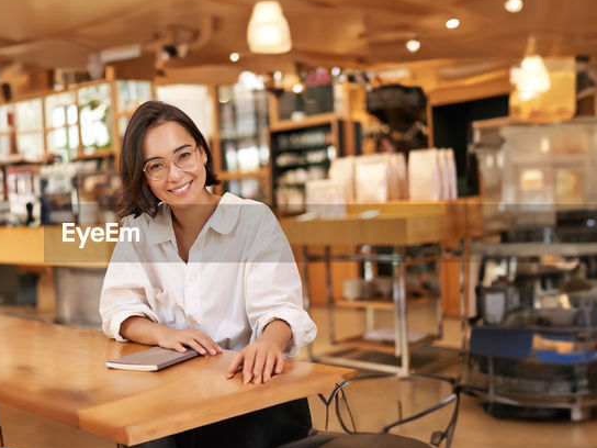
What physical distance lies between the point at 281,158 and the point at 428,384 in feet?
11.5

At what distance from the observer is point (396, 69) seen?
572 cm

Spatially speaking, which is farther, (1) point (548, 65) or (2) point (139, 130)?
(1) point (548, 65)

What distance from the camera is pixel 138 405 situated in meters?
1.38

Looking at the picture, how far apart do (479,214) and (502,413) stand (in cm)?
150

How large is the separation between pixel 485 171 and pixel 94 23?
257 centimetres

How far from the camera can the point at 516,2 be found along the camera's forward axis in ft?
16.7

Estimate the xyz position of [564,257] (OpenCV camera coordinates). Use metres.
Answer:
(1.33, 0.17, 4.09)

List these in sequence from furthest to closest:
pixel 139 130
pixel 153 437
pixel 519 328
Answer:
pixel 519 328 → pixel 139 130 → pixel 153 437

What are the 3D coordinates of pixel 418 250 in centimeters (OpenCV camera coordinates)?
(76, 17, 512)

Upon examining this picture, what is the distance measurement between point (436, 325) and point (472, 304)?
219 cm

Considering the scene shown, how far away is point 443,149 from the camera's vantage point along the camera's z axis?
17.2 ft

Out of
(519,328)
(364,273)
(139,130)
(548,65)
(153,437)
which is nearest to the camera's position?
(153,437)

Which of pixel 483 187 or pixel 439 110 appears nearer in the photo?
pixel 483 187

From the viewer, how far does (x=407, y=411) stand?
4034 millimetres

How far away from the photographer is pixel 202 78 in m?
5.67

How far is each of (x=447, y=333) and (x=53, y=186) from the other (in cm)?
303

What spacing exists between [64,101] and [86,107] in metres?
0.15

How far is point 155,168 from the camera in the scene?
1805mm

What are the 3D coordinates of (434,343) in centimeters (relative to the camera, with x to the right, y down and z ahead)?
(94, 84, 564)

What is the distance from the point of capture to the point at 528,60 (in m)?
5.16

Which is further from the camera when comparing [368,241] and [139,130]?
[368,241]

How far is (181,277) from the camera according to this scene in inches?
76.1
